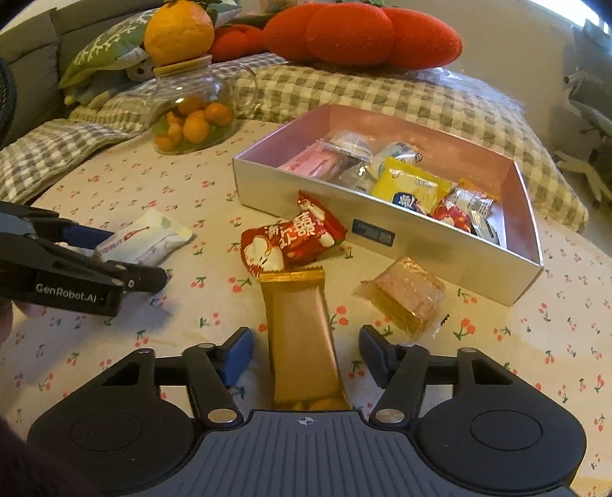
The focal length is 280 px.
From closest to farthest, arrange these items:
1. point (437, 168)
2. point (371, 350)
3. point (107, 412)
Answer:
point (107, 412) → point (371, 350) → point (437, 168)

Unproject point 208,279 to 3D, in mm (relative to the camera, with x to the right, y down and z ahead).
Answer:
(-70, 11, 196)

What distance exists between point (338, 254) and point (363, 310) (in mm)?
50

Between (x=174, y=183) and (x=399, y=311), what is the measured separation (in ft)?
0.88

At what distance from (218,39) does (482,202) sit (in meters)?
0.71

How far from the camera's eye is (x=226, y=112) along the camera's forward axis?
343 mm

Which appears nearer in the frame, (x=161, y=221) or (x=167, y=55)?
(x=161, y=221)

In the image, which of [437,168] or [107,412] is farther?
[437,168]

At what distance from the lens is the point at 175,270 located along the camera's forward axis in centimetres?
20.1

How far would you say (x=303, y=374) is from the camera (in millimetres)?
118

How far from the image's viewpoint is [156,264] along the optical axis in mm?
205

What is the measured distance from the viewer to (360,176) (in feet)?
0.83

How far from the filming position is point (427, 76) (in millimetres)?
404

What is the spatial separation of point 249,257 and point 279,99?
0.30m

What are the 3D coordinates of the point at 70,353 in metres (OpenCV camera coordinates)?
(-0.170, 0.064, 0.145)

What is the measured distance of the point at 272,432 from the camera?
0.171ft

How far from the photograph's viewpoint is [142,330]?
16.4 cm

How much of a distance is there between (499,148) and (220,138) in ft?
1.22

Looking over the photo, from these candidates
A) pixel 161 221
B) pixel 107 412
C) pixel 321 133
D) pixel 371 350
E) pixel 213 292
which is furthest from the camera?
pixel 321 133

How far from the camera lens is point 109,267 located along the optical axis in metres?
0.13

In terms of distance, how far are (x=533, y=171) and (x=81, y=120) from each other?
3.038 feet

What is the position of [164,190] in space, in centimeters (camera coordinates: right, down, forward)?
(-15.7, -8.0, 27.9)

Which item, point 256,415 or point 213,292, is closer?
point 256,415
